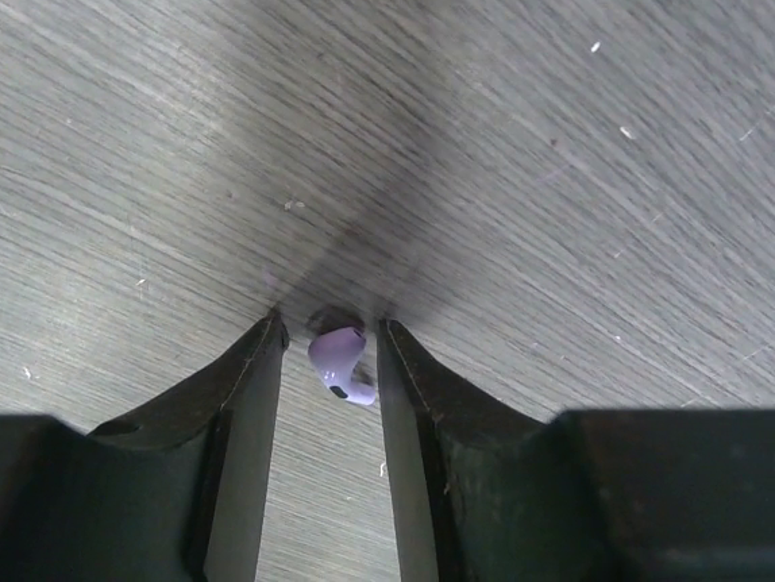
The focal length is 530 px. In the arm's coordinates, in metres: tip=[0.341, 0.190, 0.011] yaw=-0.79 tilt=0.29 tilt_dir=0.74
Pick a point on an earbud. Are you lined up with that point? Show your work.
Earbud: pixel (335, 353)
Spot straight below the gripper: (327, 327)
Gap right in the picture ~ 0.001 m
Gap up in the picture ~ -0.003 m
Picture right, in the arm's axes = (cos(yaw), sin(yaw)) = (cos(-0.79), sin(-0.79)) = (0.704, -0.710)
Picture up, in the arm's axes = (-sin(yaw), cos(yaw)) = (0.710, 0.704)
Move = gap right * picture right + gap up * picture up = 0.001 * (0.704, -0.710) + (-0.003) * (0.710, 0.704) = (-0.001, -0.003) m
New position = tip + move = (0.341, 0.190) + (-0.001, -0.003) = (0.340, 0.187) m
Length of the move = sqrt((-0.001)**2 + (-0.003)**2) = 0.003 m
Lined up (within 0.02 m)? 0.003 < 0.02, so yes
